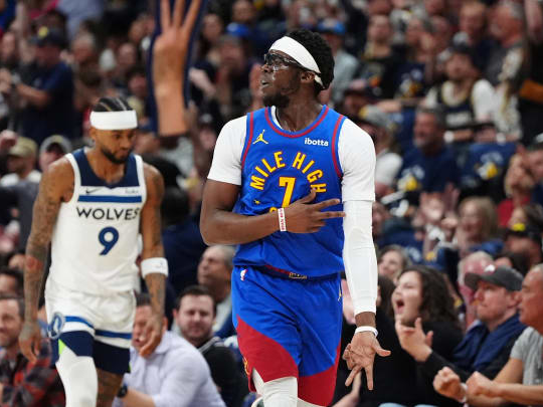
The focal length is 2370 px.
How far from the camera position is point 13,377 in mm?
15777

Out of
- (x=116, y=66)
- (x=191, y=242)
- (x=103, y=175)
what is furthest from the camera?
(x=116, y=66)

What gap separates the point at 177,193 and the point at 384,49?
31.3 feet

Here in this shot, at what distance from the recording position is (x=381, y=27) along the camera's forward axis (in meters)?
29.8

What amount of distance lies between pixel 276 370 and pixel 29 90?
20065 millimetres

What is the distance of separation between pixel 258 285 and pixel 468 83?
15993 millimetres

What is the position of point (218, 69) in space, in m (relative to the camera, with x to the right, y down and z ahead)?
(-0.68, -1.72, 30.48)

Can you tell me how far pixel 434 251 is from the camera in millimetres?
20236

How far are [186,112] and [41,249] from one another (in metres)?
12.0

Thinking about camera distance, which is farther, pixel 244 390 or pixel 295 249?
pixel 244 390

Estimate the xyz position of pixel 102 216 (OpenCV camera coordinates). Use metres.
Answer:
(-0.99, 0.08, 13.82)

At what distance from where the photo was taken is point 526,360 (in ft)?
49.5

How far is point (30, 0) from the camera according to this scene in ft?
116

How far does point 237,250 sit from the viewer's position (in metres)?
11.0

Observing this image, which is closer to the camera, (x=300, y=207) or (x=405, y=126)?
(x=300, y=207)

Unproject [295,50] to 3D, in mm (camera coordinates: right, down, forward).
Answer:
(106, -686, 10632)

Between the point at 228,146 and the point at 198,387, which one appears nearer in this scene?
the point at 228,146

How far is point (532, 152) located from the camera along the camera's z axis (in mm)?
21445

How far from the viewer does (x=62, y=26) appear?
34.4 m

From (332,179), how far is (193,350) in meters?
5.78

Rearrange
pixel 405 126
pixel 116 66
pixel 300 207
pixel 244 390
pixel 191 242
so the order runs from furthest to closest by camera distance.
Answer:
1. pixel 116 66
2. pixel 405 126
3. pixel 191 242
4. pixel 244 390
5. pixel 300 207

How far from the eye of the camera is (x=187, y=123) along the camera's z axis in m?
25.4

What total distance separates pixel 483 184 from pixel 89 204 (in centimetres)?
1026
